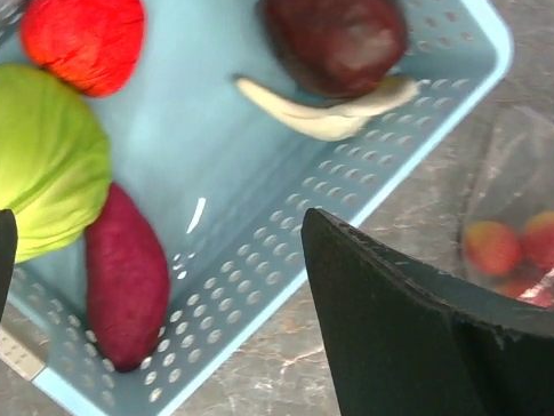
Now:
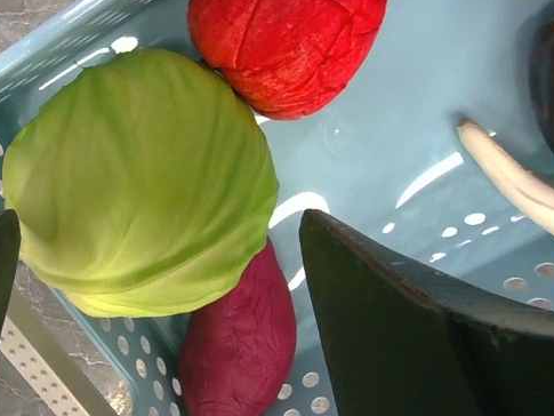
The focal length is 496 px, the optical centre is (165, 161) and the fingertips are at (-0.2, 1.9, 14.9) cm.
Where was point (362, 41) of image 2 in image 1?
[131, 28]
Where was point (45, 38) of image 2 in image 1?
out of view
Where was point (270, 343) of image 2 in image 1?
[143, 266]
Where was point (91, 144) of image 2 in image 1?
out of view
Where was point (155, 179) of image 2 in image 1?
[8, 132]
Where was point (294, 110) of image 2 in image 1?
[102, 82]
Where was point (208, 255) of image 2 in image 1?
[60, 182]
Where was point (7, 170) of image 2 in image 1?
out of view
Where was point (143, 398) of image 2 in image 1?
[58, 337]
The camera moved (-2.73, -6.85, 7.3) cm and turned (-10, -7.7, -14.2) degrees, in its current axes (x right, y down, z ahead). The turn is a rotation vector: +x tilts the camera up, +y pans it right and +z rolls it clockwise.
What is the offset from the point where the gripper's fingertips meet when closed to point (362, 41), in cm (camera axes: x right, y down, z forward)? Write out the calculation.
Match in image 1: (131, 28)
Lens distortion: small
Without the rotation = (131, 28) rotated by (10, 7.7, 14.2) degrees = (245, -67)
Parallax in x = 245 - 362 = -117 px
Pixels from centre = 245 - 165 = 80 px
Depth = (focal length · move right - pixels from centre · move ahead) / parallax = (496 · (-2.73) - 80 · 7.3) / (-117) = (-1354.08 - 584) / (-117) = -1938.08 / (-117) = 16.6 cm
Right of the camera = (x - centre x) · depth / focal length = (362 - 165) · 16.6 / 496 = 6.6 cm
Down from the camera = (y - centre y) · depth / focal length = (41 - 161) · 16.6 / 496 = -4.0 cm
From the fingertips = (right, down, depth) - fingertips = (6.6, -4.0, 16.6) - (-0.2, 1.9, 14.9) = (6.8, -5.9, 1.7) cm
Is that point where the fingertips would close? no
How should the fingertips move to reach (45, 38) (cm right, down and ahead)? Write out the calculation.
Match in image 1: out of view, so can't triangulate
Depth ≈ 13.5 cm
Right of the camera = (x - centre x) · depth / focal length = (45 - 165) · 13.5 / 496 = -3.3 cm
Down from the camera = (y - centre y) · depth / focal length = (38 - 161) · 13.5 / 496 = -3.3 cm
From the fingertips = (right, down, depth) - fingertips = (-3.3, -3.3, 13.5) - (-0.2, 1.9, 14.9) = (-3.1, -5.2, -1.4) cm
Is that point where the fingertips would close? no
